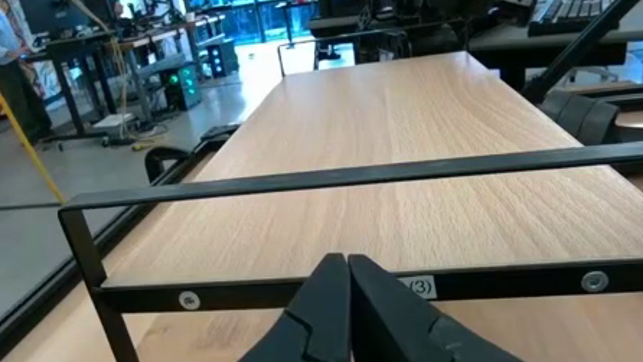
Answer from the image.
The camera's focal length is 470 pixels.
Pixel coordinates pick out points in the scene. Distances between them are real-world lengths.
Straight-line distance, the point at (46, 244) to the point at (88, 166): 1.16 meters.
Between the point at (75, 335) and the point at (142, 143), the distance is 3.67 meters.
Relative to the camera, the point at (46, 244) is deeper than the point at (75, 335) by 2.22 meters.
